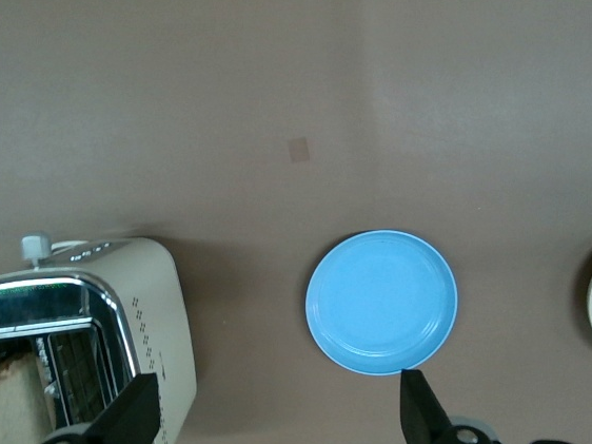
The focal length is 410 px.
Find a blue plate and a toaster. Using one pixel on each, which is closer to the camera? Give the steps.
Blue plate: at (381, 297), depth ≈ 54.6 cm
Toaster: at (98, 310), depth ≈ 35.8 cm
Depths: 35.8 < 54.6
Closer: toaster
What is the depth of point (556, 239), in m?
0.548
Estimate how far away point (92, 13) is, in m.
0.486
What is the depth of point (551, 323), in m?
0.567
